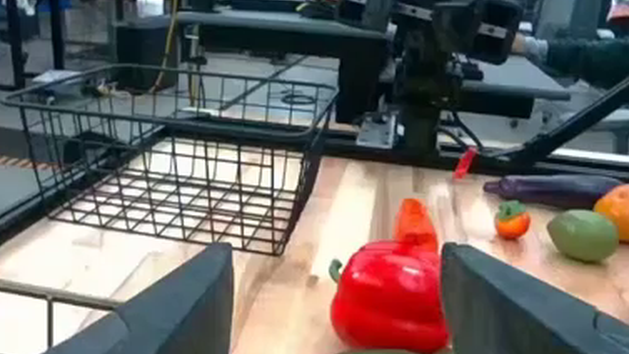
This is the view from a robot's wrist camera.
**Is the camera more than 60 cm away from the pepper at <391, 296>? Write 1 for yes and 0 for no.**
0

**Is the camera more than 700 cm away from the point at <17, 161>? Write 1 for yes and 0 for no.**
0

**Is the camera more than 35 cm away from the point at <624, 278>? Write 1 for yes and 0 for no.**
1

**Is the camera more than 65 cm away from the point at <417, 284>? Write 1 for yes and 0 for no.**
0

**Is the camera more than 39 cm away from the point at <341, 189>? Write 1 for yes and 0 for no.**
1

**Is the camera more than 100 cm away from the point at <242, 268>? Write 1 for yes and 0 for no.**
0

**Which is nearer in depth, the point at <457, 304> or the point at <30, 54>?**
The point at <457, 304>.

